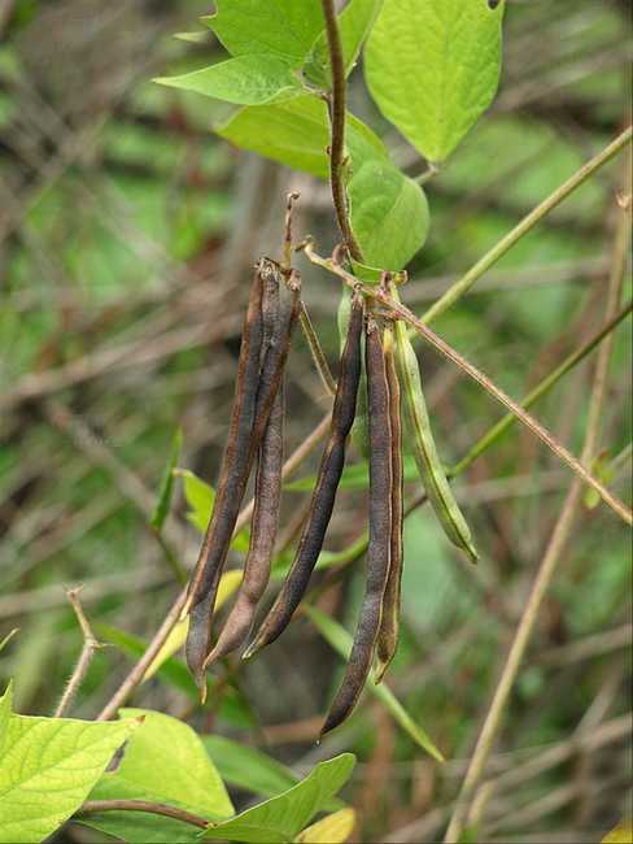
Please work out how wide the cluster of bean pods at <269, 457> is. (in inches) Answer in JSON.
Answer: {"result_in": 1.9}
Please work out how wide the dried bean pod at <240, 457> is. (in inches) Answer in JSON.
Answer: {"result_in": 0.2}
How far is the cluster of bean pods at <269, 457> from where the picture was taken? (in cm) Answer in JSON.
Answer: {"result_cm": 39.3}
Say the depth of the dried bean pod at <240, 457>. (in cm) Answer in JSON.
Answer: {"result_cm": 39.0}
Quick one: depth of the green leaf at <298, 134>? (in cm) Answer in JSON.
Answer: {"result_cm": 44.2}
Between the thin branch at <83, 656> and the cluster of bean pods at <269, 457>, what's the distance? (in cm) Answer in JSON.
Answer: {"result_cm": 7.5}
